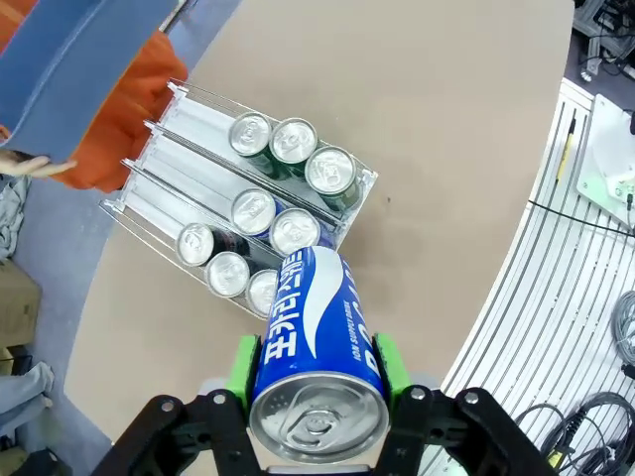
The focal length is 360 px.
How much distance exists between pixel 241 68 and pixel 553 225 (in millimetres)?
629

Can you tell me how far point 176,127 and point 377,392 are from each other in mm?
568

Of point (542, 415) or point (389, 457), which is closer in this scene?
point (389, 457)

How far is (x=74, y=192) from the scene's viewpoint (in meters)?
1.655

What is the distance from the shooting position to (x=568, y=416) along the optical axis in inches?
20.63

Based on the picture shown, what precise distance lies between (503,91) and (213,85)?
1.567ft

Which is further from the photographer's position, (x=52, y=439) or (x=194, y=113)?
(x=52, y=439)

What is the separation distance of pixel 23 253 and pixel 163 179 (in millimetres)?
1995

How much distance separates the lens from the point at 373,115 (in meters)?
0.505

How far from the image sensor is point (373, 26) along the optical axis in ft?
1.698

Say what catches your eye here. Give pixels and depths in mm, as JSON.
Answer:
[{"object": "blue beverage can", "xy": [317, 342], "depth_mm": 121}]

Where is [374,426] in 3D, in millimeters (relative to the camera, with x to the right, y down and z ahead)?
(20, 66, 114)

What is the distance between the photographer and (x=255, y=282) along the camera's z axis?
38.2cm

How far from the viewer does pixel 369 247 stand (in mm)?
491

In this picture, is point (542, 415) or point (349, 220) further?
point (542, 415)

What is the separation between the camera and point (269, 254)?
498mm

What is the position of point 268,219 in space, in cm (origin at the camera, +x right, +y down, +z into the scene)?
(-5.3, -2.2, 36.7)

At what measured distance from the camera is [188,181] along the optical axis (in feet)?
1.766
